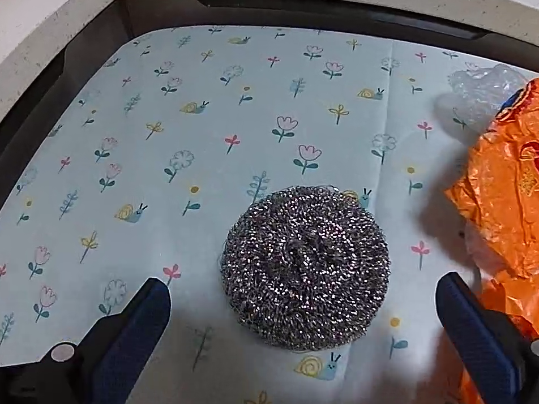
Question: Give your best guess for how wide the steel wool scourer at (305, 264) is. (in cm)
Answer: It's about 7.2 cm across.

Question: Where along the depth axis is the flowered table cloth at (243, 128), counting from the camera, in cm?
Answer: The camera is 23.6 cm from the flowered table cloth at (243, 128).

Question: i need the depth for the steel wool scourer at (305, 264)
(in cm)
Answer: About 13.5 cm from the camera.

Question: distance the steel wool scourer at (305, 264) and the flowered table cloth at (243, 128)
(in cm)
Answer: It comes to 12.9 cm.

